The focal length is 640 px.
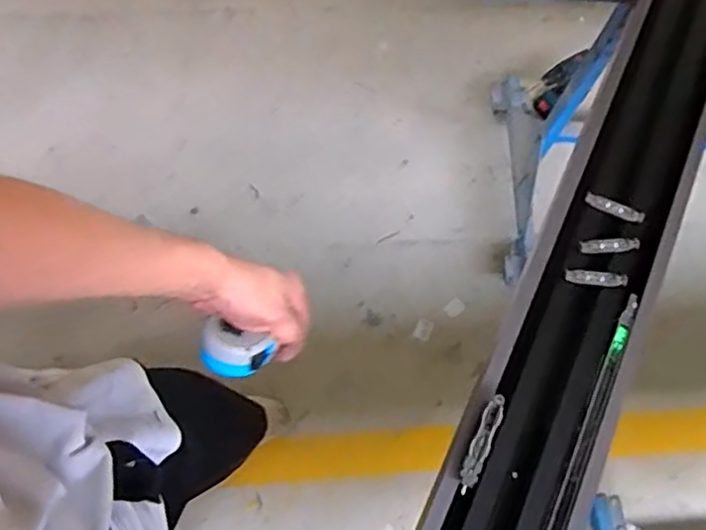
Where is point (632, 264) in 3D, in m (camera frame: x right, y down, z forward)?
(0.311, -0.001, 0.715)

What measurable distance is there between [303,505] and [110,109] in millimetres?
1193

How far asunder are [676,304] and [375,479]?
0.931m

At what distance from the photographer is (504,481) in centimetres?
62.5

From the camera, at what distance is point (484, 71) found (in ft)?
6.072

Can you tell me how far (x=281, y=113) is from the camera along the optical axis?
1.836 metres

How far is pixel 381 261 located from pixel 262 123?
1.757 feet

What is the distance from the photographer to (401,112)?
185.3 cm

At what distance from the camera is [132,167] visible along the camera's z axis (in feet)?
5.658

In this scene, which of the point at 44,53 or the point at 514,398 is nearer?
the point at 514,398

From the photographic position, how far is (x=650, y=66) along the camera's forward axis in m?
0.842

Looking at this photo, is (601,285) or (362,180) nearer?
(601,285)

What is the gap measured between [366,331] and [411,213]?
13.90 inches

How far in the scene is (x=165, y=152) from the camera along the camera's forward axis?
1.756 meters

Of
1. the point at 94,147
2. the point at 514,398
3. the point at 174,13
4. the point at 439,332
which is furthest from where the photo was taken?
the point at 174,13

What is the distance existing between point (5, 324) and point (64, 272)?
1157mm

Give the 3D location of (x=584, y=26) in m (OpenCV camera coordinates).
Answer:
(0.682, -0.703, 1.892)

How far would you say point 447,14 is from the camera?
1.905 m

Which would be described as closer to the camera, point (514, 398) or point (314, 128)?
point (514, 398)

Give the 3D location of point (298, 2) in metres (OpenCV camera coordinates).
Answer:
(-0.165, -0.802, 1.964)

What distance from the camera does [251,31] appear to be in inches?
75.92

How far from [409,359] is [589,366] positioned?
0.919m

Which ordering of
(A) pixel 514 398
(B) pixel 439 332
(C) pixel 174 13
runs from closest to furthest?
(A) pixel 514 398 → (B) pixel 439 332 → (C) pixel 174 13
